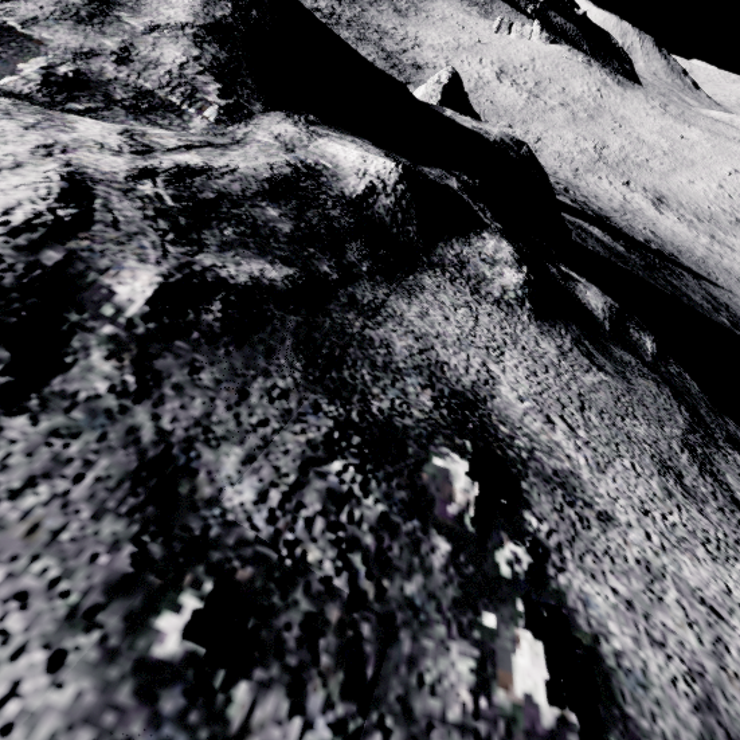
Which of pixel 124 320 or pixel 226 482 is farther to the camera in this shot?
pixel 124 320

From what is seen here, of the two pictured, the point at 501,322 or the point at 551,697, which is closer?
the point at 551,697

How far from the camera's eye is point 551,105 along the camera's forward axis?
170 ft

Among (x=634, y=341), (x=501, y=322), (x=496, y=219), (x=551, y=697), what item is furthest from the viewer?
(x=496, y=219)

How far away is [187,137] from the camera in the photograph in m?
2.68

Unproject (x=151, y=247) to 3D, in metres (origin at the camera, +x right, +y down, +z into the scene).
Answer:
(-0.86, -0.48, 1.71)

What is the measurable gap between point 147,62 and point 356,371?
3080 mm

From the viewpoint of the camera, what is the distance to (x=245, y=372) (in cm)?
147

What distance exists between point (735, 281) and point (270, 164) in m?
29.5

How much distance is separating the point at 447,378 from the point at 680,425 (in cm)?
165

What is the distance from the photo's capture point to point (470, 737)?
926 millimetres

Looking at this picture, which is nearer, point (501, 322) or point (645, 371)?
point (501, 322)

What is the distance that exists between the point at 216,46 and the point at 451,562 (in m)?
4.23

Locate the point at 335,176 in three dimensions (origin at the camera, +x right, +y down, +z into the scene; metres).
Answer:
(-0.24, -1.32, 3.00)

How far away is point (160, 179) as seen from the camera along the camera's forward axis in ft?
6.84

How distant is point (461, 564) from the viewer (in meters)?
1.27

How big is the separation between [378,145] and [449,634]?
4.18 metres

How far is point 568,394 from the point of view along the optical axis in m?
2.29

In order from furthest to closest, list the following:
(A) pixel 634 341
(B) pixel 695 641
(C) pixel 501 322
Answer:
1. (A) pixel 634 341
2. (C) pixel 501 322
3. (B) pixel 695 641

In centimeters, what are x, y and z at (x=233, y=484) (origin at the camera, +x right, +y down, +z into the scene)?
(-38, 32, 120)

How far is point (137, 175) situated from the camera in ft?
6.65

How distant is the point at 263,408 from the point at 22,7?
376 cm

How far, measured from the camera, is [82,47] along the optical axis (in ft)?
10.1
